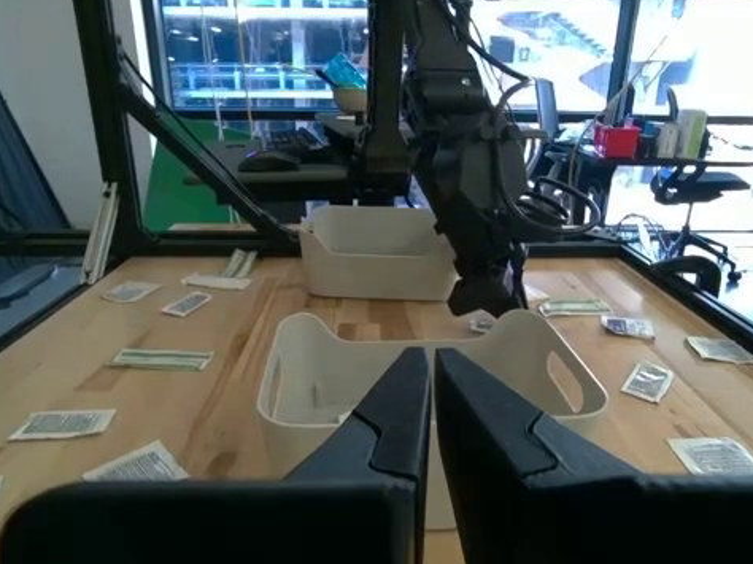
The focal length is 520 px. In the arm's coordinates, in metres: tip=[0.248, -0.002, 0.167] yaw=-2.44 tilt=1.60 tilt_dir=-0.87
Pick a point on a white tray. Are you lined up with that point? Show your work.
White tray: at (345, 374)
Where the gripper would land if it went straight down: below the picture
Gap right in the picture ≈ -0.043 m
Gap up in the picture ≈ 0.250 m
Picture right, in the arm's axes = (cos(yaw), sin(yaw)) = (cos(-2.44), sin(-2.44)) = (-0.764, -0.645)
Picture up, in the arm's axes = (-sin(yaw), cos(yaw)) = (0.645, -0.764)
Move = gap right × picture right + gap up × picture up = -0.043 × (-0.764, -0.645) + 0.250 × (0.645, -0.764) = (0.194, -0.163) m
Goal = tip + move = (0.248, -0.002) + (0.194, -0.163) = (0.442, -0.165) m
Distance to move = √(0.194² + (-0.163)²) = 0.253 m
Lined up (within 0.02 m)? 0.253 ≥ 0.02, so no
